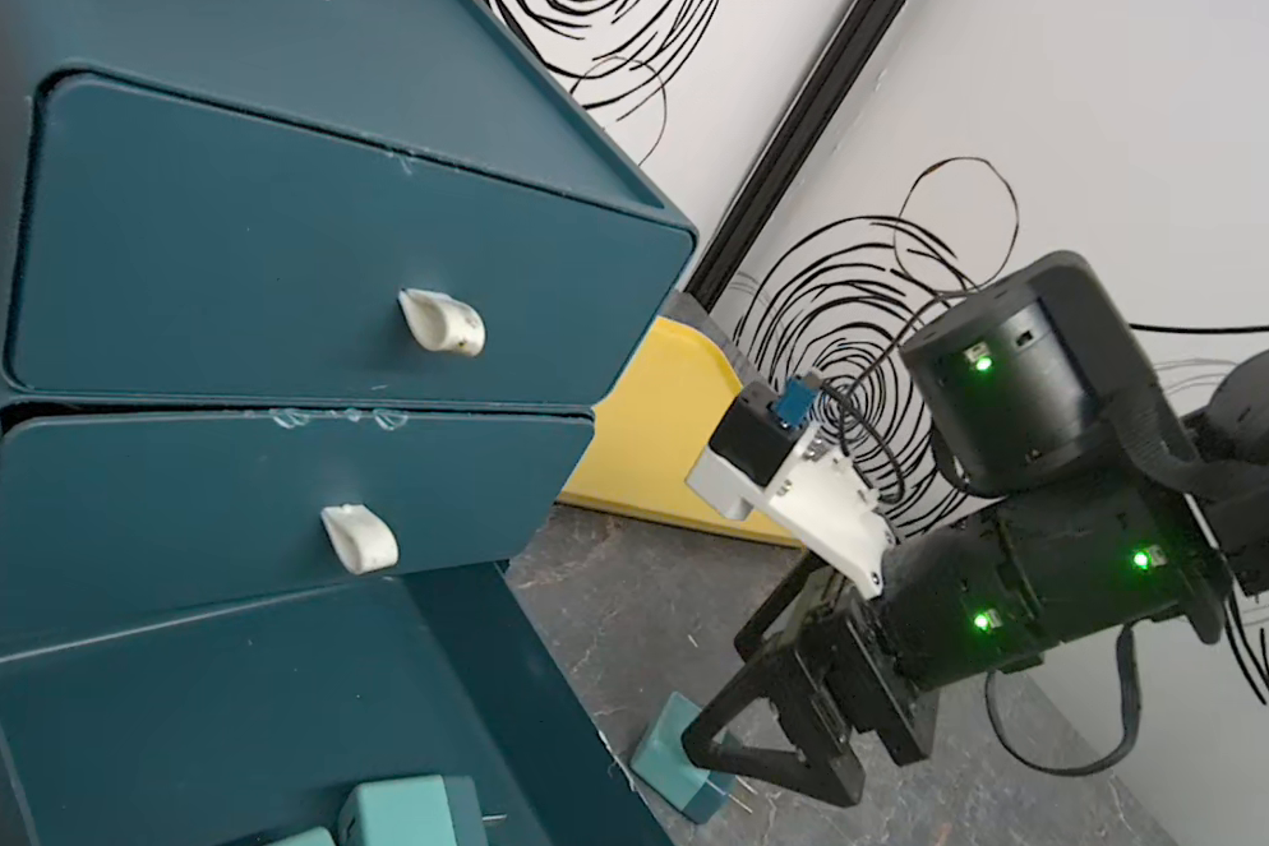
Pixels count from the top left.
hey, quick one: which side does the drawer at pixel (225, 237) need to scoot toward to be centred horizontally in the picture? Right
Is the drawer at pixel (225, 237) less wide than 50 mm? No
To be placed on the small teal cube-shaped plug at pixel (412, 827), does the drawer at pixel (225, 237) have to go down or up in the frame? Down
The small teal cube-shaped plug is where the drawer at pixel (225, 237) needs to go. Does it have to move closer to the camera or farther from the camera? Farther
